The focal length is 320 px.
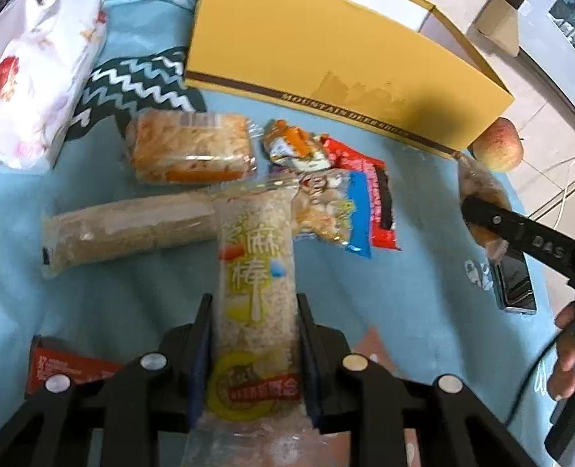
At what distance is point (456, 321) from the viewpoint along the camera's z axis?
0.795ft

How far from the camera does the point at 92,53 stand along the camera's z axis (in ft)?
0.612

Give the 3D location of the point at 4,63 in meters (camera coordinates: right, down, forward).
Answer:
(-0.171, -0.105, 0.118)

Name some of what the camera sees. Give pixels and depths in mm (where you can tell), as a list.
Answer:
- long sesame stick [255, 285]: 103 mm
- clear-wrapped rice cake [190, 147]
- small orange packet [292, 143]: 223 mm
- blue-edged packet [335, 207]: 204 mm

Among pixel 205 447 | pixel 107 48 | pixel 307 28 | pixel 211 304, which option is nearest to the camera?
pixel 205 447

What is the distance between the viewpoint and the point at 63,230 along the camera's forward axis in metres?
0.139

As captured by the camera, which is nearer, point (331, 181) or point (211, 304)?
point (211, 304)

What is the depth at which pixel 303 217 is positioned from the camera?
196 millimetres

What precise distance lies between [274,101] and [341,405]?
262 millimetres

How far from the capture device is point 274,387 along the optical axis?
0.088m

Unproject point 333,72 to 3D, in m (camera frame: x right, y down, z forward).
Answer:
(0.042, -0.136, 0.247)

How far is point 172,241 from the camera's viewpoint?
0.573ft

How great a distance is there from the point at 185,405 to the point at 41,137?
0.614 feet

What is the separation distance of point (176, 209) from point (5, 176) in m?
0.132

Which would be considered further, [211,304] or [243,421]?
[211,304]

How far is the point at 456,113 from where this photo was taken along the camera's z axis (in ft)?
0.942

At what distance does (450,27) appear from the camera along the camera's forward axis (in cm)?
34.0

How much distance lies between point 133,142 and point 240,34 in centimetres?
11.8
